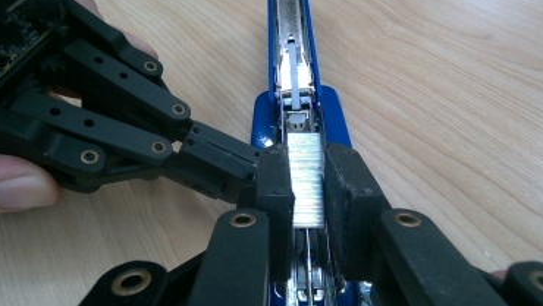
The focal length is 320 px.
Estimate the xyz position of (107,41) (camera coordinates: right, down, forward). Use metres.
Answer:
(-0.061, -0.042, 0.122)

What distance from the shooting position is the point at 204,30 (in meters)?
0.247

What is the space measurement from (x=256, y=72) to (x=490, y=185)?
14.9 cm

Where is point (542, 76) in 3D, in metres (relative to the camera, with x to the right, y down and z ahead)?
(0.160, -0.045, 0.182)

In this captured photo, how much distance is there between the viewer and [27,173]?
0.099 m

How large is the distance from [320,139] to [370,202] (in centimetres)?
3.2

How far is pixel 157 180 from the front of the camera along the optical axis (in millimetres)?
173

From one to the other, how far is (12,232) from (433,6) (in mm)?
302

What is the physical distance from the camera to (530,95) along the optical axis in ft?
0.575

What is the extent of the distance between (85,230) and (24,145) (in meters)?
0.082

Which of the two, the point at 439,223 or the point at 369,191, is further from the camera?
the point at 439,223

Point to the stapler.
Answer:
(298, 68)

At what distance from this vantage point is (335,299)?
106 mm

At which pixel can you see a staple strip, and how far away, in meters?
[307,179], 0.093 meters

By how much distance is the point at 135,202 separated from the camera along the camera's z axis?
16.7cm

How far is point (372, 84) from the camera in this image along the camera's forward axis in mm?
195

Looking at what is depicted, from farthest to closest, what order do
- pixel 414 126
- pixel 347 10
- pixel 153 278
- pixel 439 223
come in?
pixel 347 10, pixel 414 126, pixel 439 223, pixel 153 278

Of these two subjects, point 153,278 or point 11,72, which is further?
point 11,72

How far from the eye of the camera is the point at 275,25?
18.2cm
